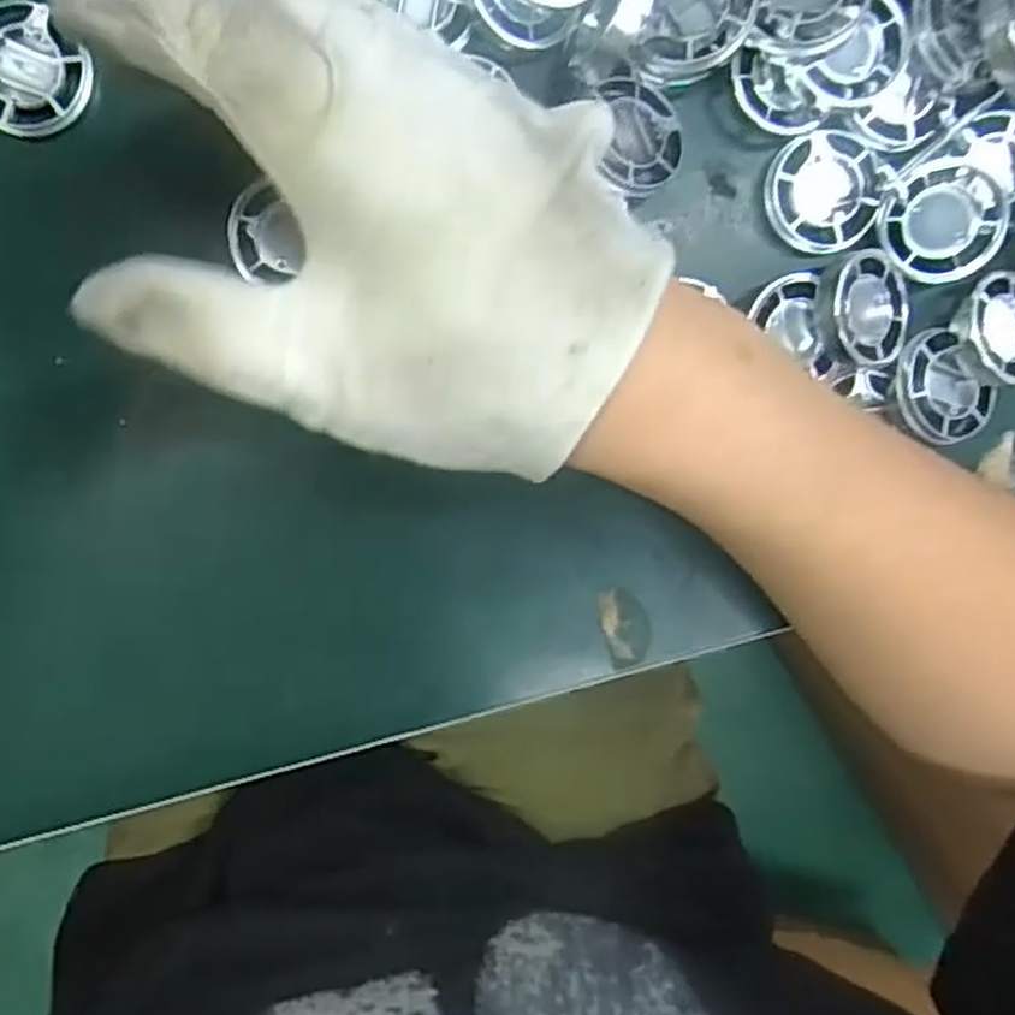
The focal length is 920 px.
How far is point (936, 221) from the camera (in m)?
0.308
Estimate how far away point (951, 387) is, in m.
0.312
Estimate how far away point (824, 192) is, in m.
0.309
